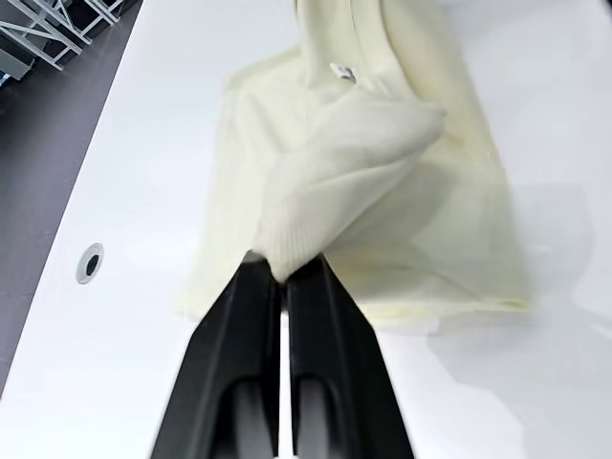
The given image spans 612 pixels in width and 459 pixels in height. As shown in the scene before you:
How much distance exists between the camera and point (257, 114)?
292 mm

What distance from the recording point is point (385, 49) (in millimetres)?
220

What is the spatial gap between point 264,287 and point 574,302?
0.169 m

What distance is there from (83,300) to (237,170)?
0.279 meters

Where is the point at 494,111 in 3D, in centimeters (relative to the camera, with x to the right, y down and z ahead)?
(13.1, -9.0, 20.0)

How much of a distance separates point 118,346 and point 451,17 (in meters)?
0.447

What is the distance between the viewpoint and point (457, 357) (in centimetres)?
16.0

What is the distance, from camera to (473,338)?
160mm

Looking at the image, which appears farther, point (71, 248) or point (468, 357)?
point (71, 248)

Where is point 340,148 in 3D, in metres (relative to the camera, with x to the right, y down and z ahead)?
(0.011, -0.030, 0.091)

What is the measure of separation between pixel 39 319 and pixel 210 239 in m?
0.341

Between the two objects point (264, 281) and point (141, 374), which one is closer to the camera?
point (264, 281)

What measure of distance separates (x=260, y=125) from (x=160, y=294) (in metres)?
0.201

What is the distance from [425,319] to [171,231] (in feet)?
0.911

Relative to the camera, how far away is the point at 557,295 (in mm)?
151

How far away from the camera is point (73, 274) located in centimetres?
40.9

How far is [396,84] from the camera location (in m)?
0.210

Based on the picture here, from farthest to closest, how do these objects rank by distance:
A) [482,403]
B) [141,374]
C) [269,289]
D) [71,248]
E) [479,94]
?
[71,248], [141,374], [479,94], [482,403], [269,289]

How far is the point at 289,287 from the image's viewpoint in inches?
2.65

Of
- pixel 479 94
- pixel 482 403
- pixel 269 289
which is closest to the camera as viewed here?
pixel 269 289

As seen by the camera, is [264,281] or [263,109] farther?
[263,109]

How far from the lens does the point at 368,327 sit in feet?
0.208

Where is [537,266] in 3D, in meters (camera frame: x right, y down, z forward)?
(0.128, 0.013, 0.159)
